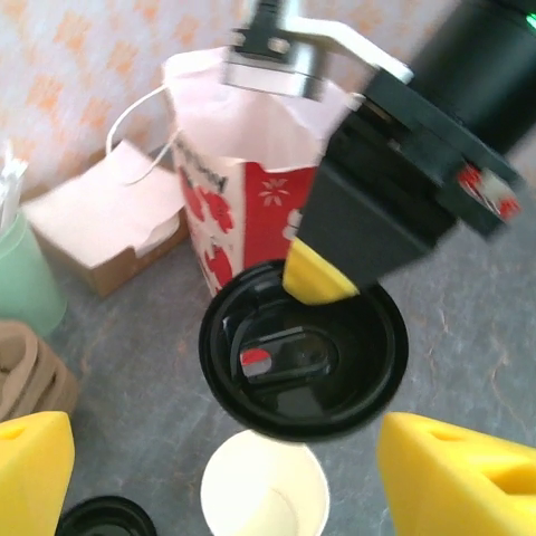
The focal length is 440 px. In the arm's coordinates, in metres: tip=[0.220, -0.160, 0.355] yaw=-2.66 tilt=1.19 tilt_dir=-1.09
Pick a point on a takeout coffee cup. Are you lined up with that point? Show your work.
Takeout coffee cup: pixel (265, 500)
Going straight down, the gripper lands: below the image
Offset right in the image: about 0.033 m
Offset up in the image: about 0.073 m
Image right, in the arm's axes = (cos(yaw), sin(yaw)) = (cos(-2.66), sin(-2.66)) = (-0.886, -0.463)
Image up, in the arm's axes = (-sin(yaw), cos(yaw)) = (0.463, -0.886)
Move = offset right * image right + offset up * image up = 0.033 * (-0.886, -0.463) + 0.073 * (0.463, -0.886) = (0.005, -0.080) m
Target = tip + move = (0.220, -0.160) + (0.005, -0.080) = (0.225, -0.240) m
Distance to move = sqrt(0.005^2 + (-0.080)^2) = 0.080 m
Lined up (within 0.02 m)? 0.080 >= 0.02, so no
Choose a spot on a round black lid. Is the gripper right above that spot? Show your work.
Round black lid: pixel (303, 352)
Going straight down, the gripper lands: below the image
Offset right in the image: about 0.036 m
Offset up in the image: about 0.070 m
Image right, in the arm's axes = (cos(yaw), sin(yaw)) = (cos(-2.66), sin(-2.66)) = (-0.886, -0.463)
Image up, in the arm's axes = (-sin(yaw), cos(yaw)) = (0.463, -0.886)
Move = offset right * image right + offset up * image up = 0.036 * (-0.886, -0.463) + 0.070 * (0.463, -0.886) = (0.001, -0.079) m
Target = tip + move = (0.220, -0.160) + (0.001, -0.079) = (0.221, -0.239) m
Distance to move = sqrt(0.001^2 + (-0.079)^2) = 0.079 m
Lined up (within 0.02 m)? 0.079 >= 0.02, so no
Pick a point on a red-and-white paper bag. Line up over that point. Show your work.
Red-and-white paper bag: pixel (246, 168)
Going straight down, the gripper lands: below the image
Offset right in the image: about 0.016 m
Offset up in the image: about 0.226 m
Image right, in the arm's axes = (cos(yaw), sin(yaw)) = (cos(-2.66), sin(-2.66)) = (-0.886, -0.463)
Image up, in the arm's axes = (-sin(yaw), cos(yaw)) = (0.463, -0.886)
Move = offset right * image right + offset up * image up = 0.016 * (-0.886, -0.463) + 0.226 * (0.463, -0.886) = (0.090, -0.208) m
Target = tip + move = (0.220, -0.160) + (0.090, -0.208) = (0.310, -0.368) m
Distance to move = sqrt(0.090^2 + (-0.208)^2) = 0.227 m
Lined up before moving (within 0.02 m)? 0.227 >= 0.02, so no
